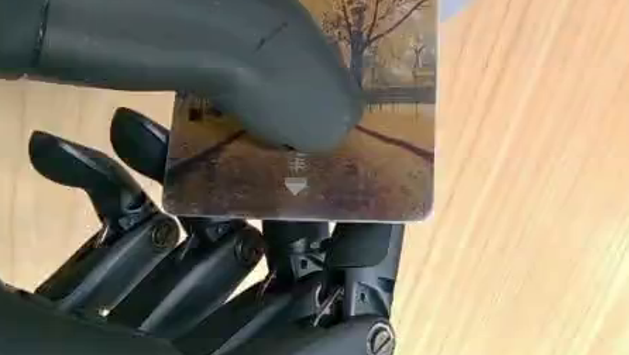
Operator: Distance of the surface at (526, 24) from the lens in cm? No need to be exact.
Robot: 24 centimeters
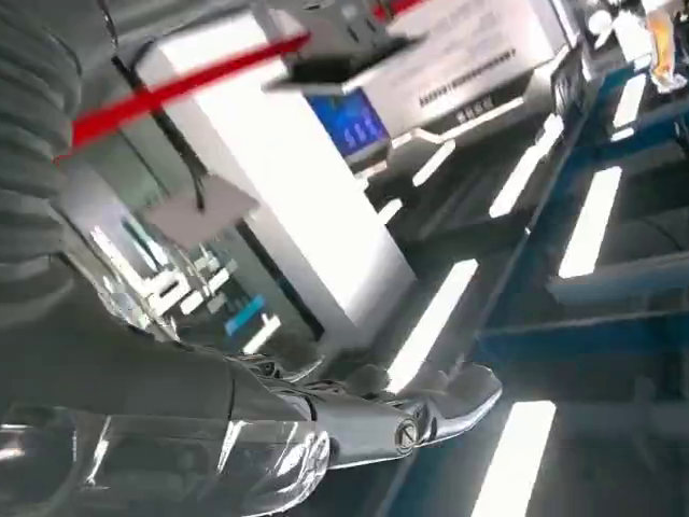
Operator: Distance of the surface at (218, 107) from the lens in cm? No need to be exact.
Robot: 374 centimeters
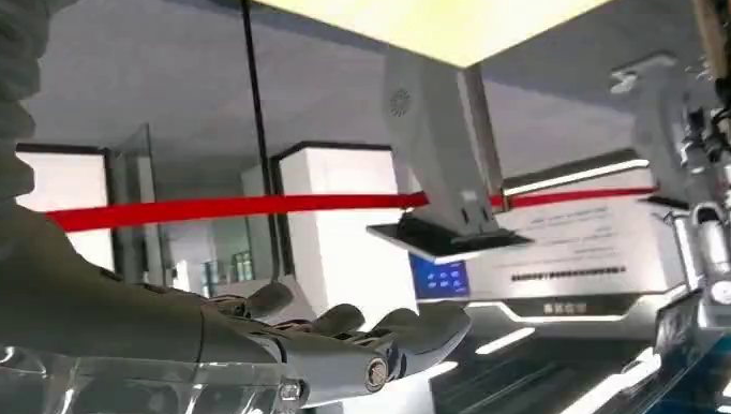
Operator: Distance of the surface at (453, 291) from the lens in cm? No need to be exact.
Robot: 1023 centimeters
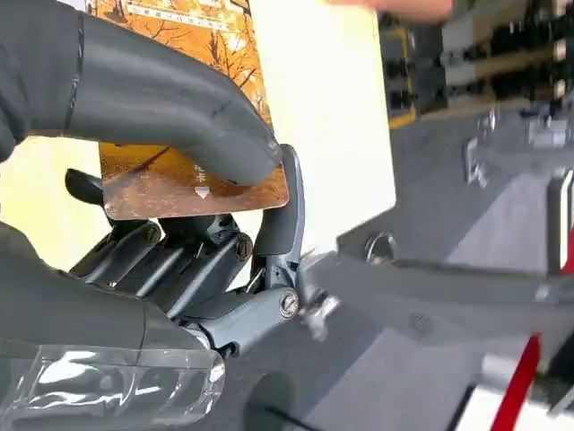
Operator: Distance of the surface at (339, 151) from the lens in cm? No need to be exact.
Robot: 54 centimeters
